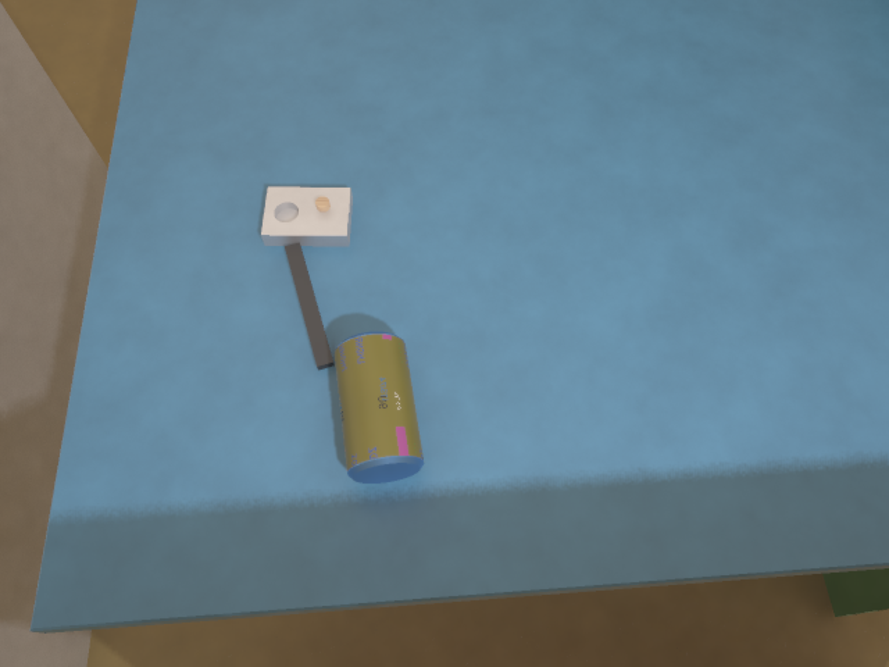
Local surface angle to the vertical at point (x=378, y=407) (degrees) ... 87
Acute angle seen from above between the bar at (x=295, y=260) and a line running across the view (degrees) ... 72
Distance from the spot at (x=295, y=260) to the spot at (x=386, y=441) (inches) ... 9
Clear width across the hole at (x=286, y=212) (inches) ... 1
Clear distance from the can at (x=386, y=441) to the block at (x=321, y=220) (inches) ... 5
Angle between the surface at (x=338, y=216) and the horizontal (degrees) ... 0
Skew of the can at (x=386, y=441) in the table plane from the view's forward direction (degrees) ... 10
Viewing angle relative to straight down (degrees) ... 26
